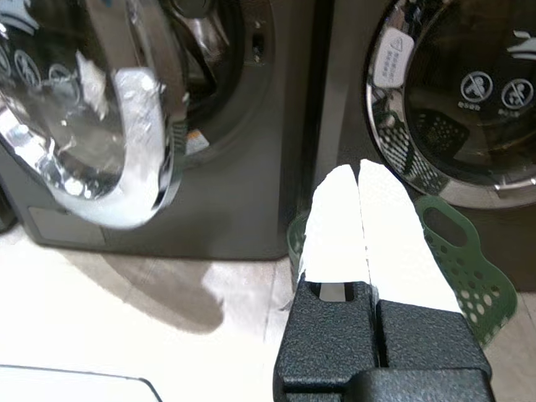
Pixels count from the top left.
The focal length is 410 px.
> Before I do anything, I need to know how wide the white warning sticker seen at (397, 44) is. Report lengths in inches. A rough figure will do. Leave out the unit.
2
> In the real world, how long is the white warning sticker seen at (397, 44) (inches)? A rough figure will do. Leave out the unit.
4
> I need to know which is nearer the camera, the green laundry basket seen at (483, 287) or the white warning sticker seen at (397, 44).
white warning sticker
